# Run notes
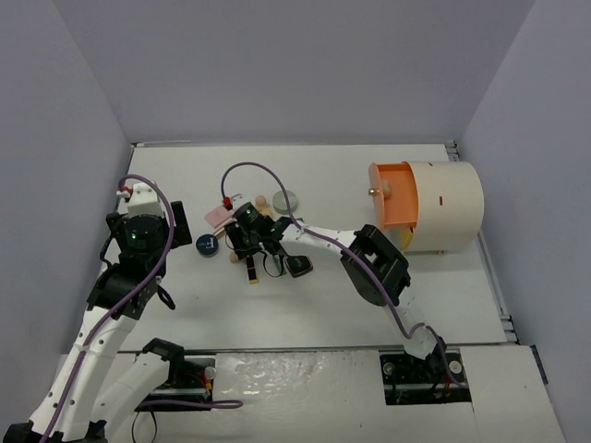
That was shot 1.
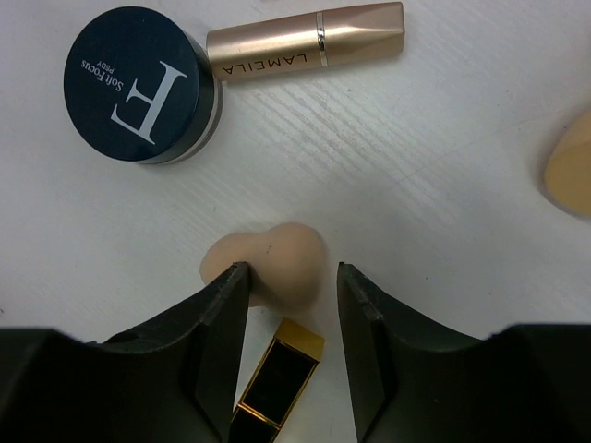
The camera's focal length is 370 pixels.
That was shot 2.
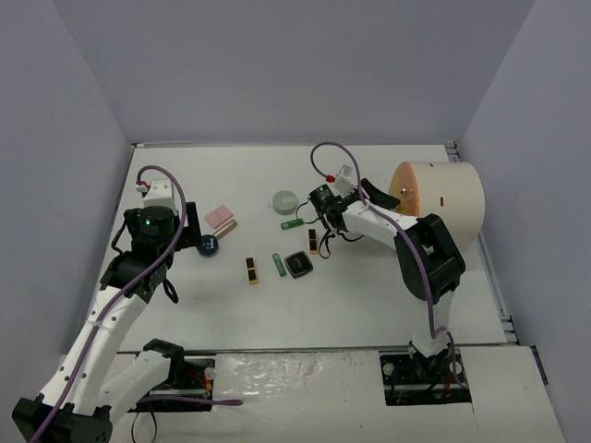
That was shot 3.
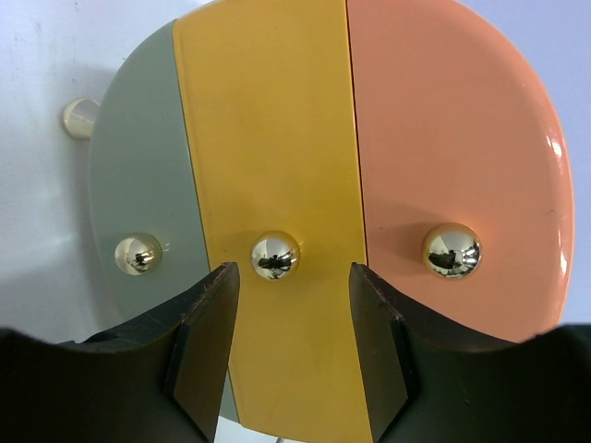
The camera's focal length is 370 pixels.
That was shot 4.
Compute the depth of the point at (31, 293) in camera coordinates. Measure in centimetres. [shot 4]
19.1 centimeters.
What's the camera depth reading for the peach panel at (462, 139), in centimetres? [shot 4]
13.8 centimeters.
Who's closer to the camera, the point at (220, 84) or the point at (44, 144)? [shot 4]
The point at (220, 84).
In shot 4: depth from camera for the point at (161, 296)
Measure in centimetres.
19.8 centimeters.
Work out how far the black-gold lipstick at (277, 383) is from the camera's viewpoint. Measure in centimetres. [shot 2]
15.6 centimeters.
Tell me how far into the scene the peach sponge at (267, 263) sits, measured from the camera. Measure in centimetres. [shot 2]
14.7 centimeters.
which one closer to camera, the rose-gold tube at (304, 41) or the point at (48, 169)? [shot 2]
The rose-gold tube at (304, 41).
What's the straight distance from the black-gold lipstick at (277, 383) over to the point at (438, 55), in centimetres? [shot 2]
15.5 centimeters.
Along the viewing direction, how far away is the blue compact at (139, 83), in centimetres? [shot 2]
14.9 centimeters.
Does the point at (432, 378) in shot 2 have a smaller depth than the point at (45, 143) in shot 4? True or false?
True.
